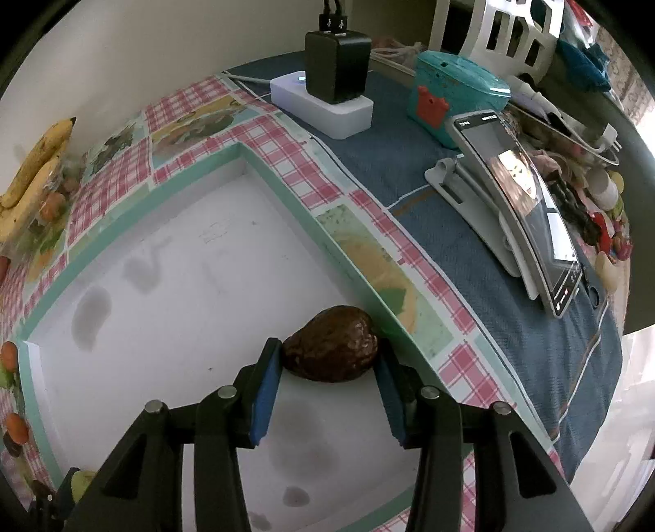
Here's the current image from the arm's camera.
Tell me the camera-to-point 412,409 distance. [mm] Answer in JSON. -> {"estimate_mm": 68}
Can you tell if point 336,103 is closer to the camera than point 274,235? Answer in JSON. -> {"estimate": false}
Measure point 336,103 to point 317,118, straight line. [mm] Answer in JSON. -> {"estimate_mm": 23}
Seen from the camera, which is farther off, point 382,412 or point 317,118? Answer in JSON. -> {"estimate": "point 317,118"}
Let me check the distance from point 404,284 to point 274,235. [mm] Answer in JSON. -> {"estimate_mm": 85}
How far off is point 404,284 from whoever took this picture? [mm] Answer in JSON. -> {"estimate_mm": 147}
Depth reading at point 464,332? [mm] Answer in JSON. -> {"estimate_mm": 135}
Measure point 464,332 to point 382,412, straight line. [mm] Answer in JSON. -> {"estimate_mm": 68}
